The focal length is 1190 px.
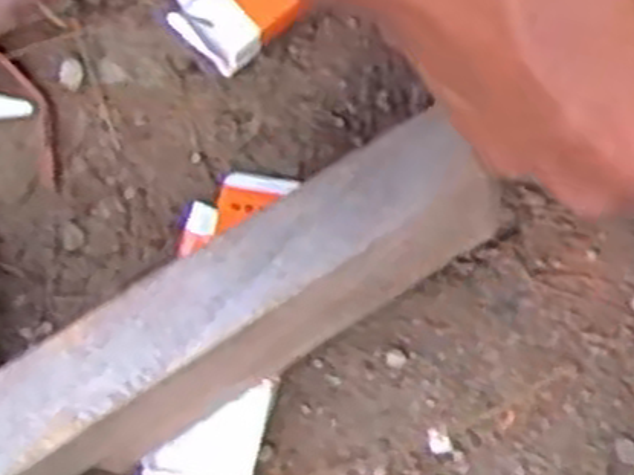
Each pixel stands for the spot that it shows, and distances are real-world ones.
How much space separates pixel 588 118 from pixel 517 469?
0.259 m

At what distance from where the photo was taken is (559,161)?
0.284 metres

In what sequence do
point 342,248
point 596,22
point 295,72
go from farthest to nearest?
point 295,72
point 342,248
point 596,22

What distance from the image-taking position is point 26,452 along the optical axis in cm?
43.4

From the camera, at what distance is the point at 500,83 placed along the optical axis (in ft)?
0.920

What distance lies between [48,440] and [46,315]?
0.091m

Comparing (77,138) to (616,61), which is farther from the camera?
(77,138)

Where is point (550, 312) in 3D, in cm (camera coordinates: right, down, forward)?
(10.1, 3.2, 51.3)

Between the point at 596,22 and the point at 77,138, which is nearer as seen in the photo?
the point at 596,22

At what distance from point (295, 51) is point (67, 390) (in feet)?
0.637

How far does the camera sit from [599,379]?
1.661 feet

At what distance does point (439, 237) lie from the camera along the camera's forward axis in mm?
472

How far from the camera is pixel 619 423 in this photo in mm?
500

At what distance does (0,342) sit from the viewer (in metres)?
0.517

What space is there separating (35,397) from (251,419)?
0.317ft

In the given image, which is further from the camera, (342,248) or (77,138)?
(77,138)

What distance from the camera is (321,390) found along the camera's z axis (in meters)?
0.510

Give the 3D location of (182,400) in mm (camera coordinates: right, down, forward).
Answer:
(-51, 63, 462)

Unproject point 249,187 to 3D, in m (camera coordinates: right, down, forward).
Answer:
(-0.030, -0.022, 0.529)

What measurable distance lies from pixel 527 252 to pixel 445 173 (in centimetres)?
9.1

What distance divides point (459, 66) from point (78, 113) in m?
0.286

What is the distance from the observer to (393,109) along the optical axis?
1.773 ft

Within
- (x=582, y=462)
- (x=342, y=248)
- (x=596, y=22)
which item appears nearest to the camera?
(x=596, y=22)
